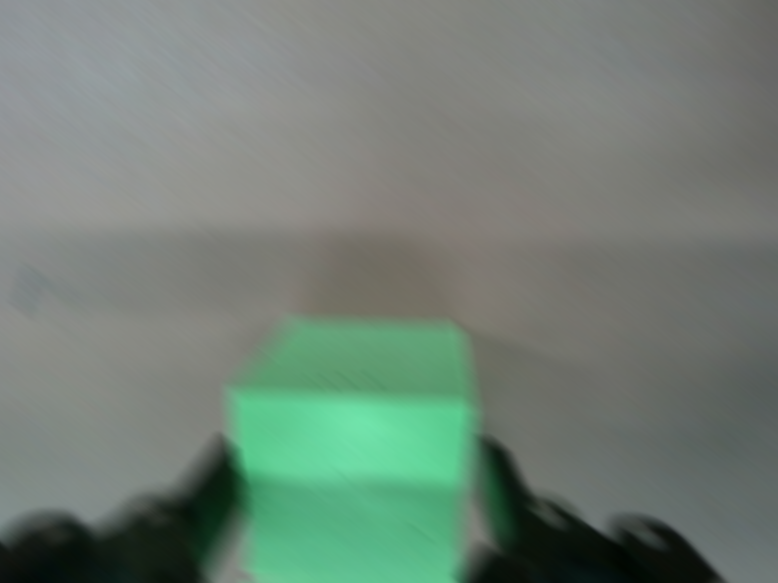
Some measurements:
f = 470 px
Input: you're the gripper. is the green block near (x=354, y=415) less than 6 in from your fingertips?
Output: Yes
